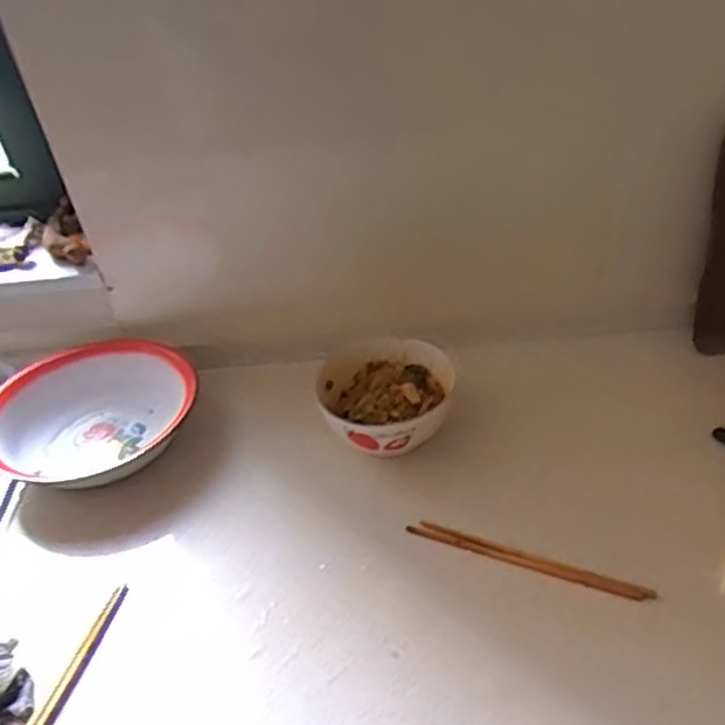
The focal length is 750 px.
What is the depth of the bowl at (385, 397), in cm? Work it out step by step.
Edges: (316, 388), (453, 388)
Physical size ≈ 15.4 cm
Size in the image = 453 − 316 = 137 px
Distance from the camera = focal length × physical size ÷ size in the image = 750 × 15.4 ÷ 137 = 84.3 cm
